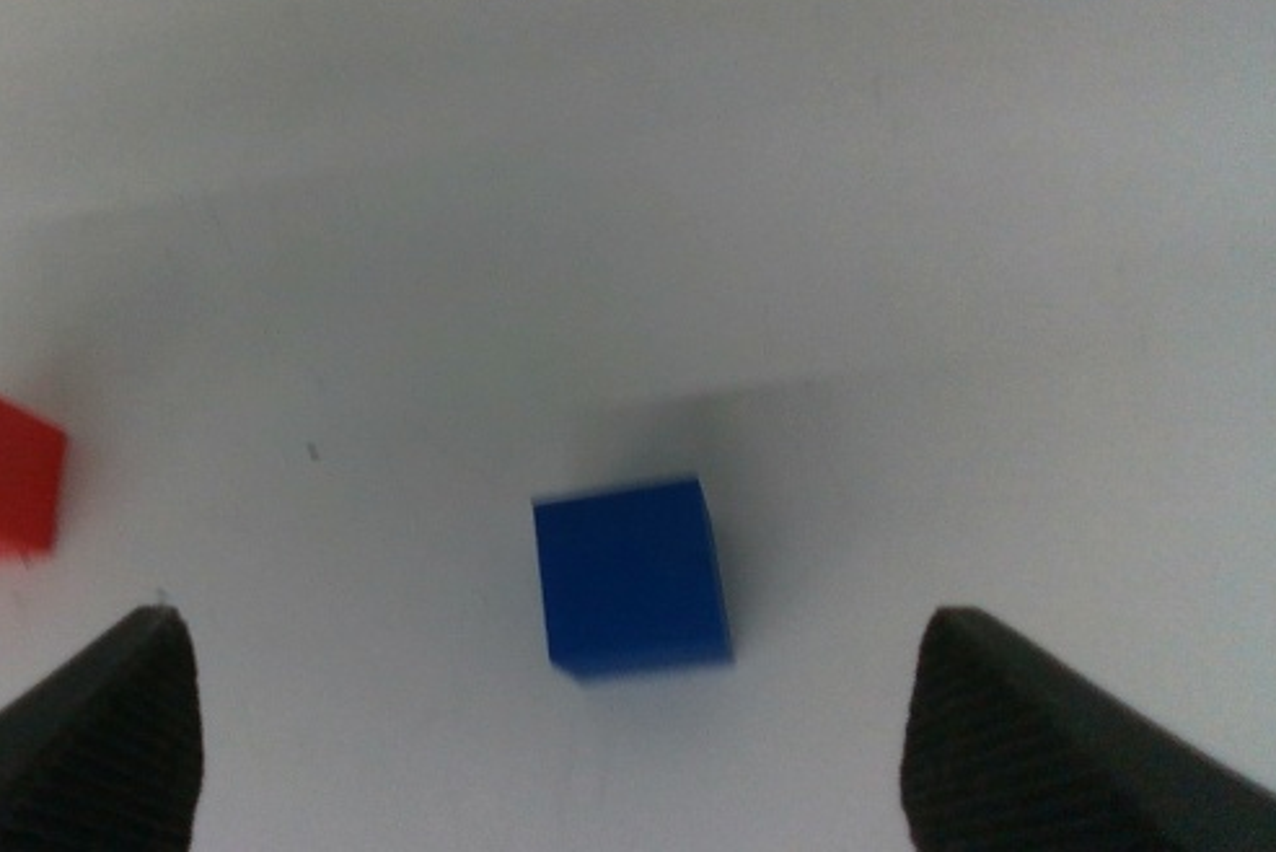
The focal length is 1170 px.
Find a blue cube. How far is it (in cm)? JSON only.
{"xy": [625, 539], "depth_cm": 33.2}
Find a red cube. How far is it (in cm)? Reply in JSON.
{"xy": [3, 514], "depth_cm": 41.2}
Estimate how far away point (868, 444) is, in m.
0.392
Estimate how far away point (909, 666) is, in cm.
36.7
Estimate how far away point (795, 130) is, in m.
0.437
